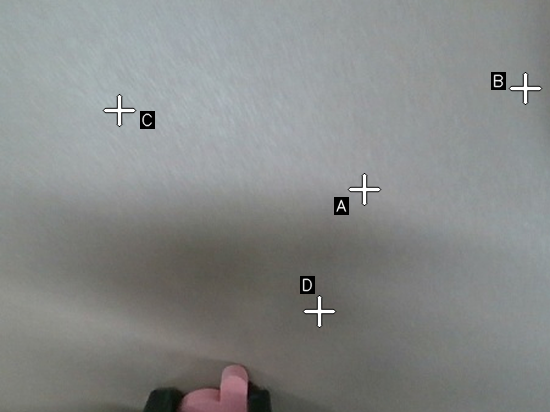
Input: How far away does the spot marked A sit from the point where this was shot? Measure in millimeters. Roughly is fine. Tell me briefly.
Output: The camera is 154 mm from the spot marked A.
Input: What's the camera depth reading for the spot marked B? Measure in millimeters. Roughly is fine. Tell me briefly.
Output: Roughly 157 mm.
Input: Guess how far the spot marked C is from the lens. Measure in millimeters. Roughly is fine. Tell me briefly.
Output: I'd say 145 mm.
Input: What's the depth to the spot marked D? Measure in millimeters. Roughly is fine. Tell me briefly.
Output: About 155 mm.
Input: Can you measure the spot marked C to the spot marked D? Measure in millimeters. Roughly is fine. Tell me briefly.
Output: Somewhere around 90 mm.
